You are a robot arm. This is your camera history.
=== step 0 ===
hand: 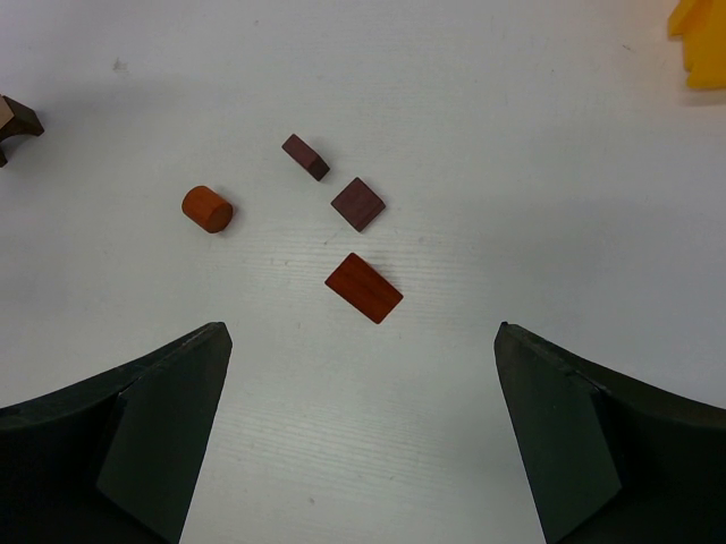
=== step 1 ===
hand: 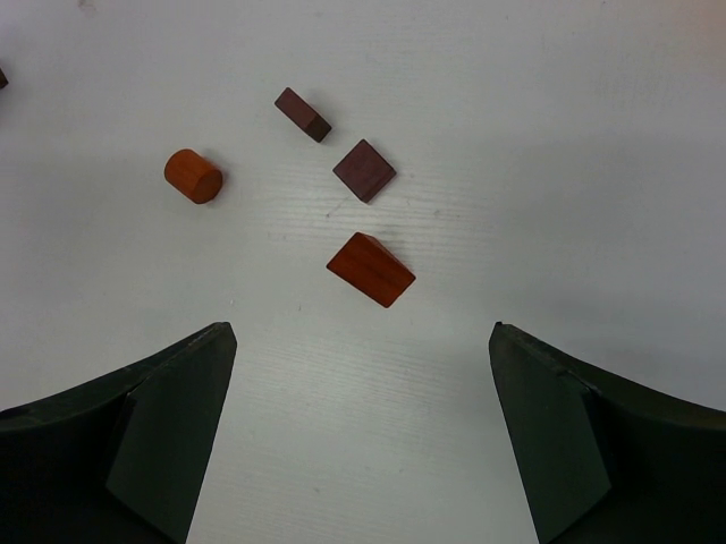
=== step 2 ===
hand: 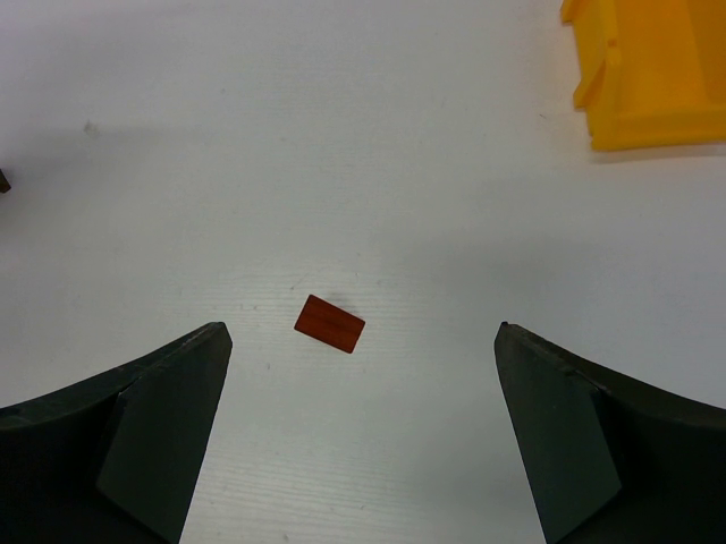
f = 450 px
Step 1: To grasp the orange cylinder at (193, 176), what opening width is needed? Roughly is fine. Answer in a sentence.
I'd estimate 28 mm.
